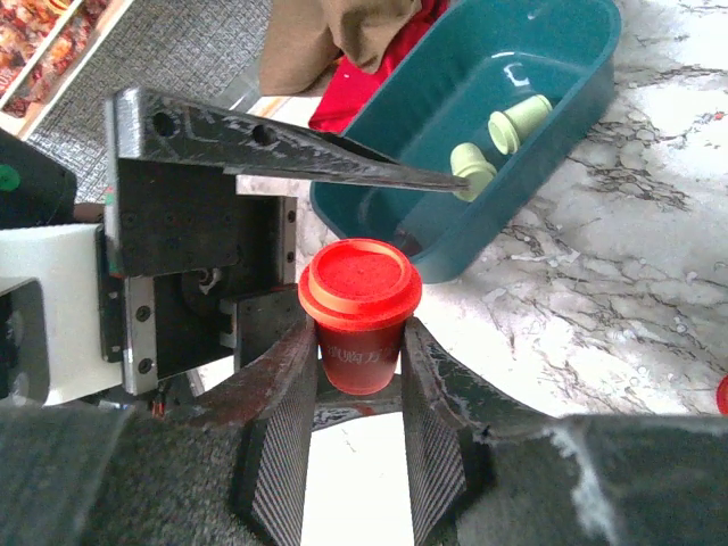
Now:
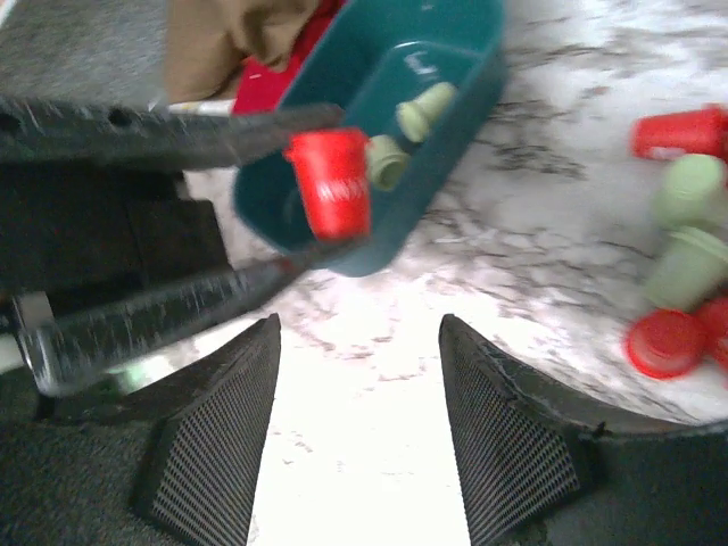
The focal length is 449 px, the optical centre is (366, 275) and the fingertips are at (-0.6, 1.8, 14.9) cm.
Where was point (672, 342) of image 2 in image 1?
out of view
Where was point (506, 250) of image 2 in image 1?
[589, 276]
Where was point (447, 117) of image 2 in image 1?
[542, 130]
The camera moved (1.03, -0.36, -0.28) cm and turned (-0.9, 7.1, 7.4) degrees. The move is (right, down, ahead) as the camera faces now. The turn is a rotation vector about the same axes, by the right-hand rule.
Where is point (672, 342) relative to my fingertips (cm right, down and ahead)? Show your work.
In image 1: out of view, so can't triangulate
Estimated depth ≈ 22.0 cm
Right of the camera ≈ 15.2 cm
Down from the camera ≈ 3.3 cm
Offset = (right, down, depth) − fingertips = (15.2, 3.3, 22.0) − (-0.6, 1.8, 14.9) = (15.8, 1.5, 7.1) cm
Would the fingertips close on that exact spot? no
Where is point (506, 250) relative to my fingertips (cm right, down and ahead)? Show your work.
In image 1: (589, 276)
Lens distortion: small
Corrected for the turn = (589, 276) rotated by (0.9, -7.1, -7.4) degrees = (522, 245)
Parallax in x = 522 − 506 = 16 px
Pixels from centre = 522 − 366 = 156 px
Depth = (focal length × move right − pixels from centre × move ahead) ÷ parallax = (449 × 1.03 − 156 × (-0.28)) ÷ 16 = (462.47 − (-43.68)) ÷ 16 = 506.15 ÷ 16 = 31.6 cm
Right of the camera = (x − centre x) × depth ÷ focal length = (506 − 366) × 31.6 ÷ 449 = 9.9 cm
Down from the camera = (y − centre y) × depth ÷ focal length = (250 − 275) × 31.6 ÷ 449 = -1.8 cm
Offset = (right, down, depth) − fingertips = (9.9, -1.8, 31.6) − (-0.6, 1.8, 14.9) = (10.5, -3.6, 16.7) cm
Would the fingertips close on that exact spot? no
